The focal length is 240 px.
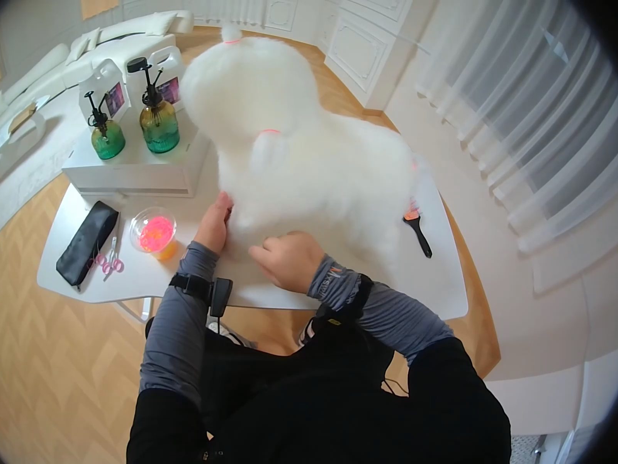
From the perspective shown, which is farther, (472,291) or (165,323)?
(472,291)

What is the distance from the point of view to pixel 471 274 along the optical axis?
1.511 metres

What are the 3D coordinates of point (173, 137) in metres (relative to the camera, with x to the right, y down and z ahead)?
(-0.272, -0.195, 0.401)

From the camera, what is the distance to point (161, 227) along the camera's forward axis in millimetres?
388

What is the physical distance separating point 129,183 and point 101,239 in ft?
0.484

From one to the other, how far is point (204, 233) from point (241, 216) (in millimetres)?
76

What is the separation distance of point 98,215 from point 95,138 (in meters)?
0.184

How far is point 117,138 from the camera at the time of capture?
1.168ft

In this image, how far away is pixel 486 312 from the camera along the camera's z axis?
1.388 metres

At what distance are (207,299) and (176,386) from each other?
0.161 meters

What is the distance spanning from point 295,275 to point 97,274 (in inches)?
17.12

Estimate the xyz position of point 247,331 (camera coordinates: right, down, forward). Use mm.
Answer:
(-297, 491, 1080)

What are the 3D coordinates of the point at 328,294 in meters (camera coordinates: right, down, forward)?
(0.031, 0.096, 0.357)

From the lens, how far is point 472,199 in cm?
150.3

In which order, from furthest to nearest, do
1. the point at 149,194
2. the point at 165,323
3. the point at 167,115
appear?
the point at 149,194
the point at 167,115
the point at 165,323

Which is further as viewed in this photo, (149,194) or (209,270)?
(149,194)

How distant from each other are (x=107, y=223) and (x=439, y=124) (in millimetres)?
2155

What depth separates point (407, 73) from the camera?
170.1 centimetres

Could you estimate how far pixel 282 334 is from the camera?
3.608 feet

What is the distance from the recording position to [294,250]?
352 millimetres

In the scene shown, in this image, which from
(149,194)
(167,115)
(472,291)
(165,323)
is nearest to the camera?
(165,323)

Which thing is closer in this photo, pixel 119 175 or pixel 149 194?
pixel 119 175

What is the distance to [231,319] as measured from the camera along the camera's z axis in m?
1.099
